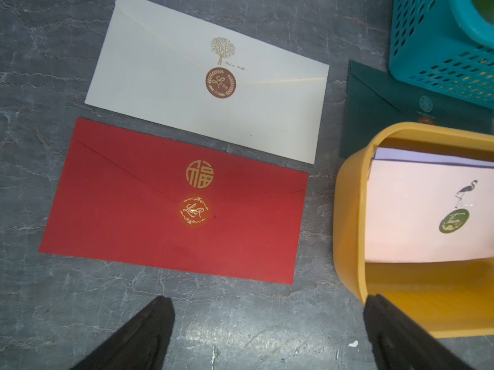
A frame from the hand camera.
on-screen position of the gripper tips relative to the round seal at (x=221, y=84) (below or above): below
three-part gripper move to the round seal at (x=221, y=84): left by 4.7 centimeters, up by 8.0 centimeters, forward by 17.0 centimeters
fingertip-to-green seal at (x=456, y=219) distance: 21.2 centimeters
